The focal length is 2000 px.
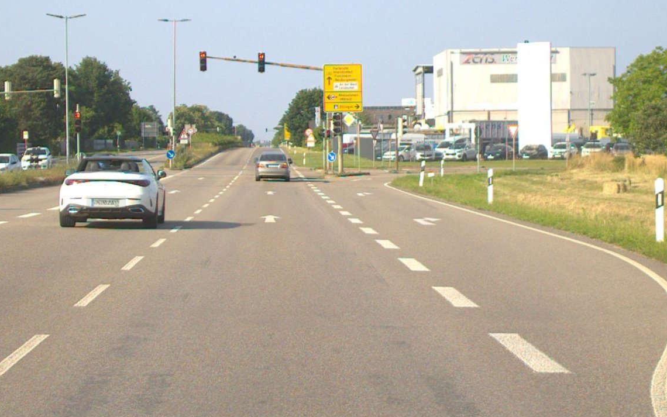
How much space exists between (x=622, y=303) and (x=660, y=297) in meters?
1.14

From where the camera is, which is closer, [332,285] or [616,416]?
[616,416]

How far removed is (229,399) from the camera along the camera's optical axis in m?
12.2

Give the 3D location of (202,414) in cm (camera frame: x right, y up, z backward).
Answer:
(-75, -117, -1146)

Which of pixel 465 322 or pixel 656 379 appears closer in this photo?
pixel 656 379

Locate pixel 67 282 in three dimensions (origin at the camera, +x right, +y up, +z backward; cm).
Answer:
(-295, -82, -2220)

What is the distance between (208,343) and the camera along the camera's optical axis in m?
15.7

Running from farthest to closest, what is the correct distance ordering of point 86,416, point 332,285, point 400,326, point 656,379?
point 332,285 > point 400,326 > point 656,379 > point 86,416

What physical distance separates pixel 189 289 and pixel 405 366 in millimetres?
7846

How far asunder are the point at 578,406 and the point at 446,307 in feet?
25.4

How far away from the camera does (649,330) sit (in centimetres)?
1747

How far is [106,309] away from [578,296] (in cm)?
557

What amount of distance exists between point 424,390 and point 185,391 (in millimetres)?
1535

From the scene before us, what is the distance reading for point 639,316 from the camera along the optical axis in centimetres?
1897

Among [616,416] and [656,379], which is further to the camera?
[656,379]

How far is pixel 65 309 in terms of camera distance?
1860 cm

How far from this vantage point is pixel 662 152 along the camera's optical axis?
79.9m

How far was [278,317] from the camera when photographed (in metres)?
18.2

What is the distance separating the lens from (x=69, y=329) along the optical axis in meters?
16.6

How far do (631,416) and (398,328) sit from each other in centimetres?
575

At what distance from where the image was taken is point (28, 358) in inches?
561

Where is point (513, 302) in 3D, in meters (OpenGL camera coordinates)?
(1.84, -0.95, -20.58)

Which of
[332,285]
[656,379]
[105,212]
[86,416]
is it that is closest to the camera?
[86,416]
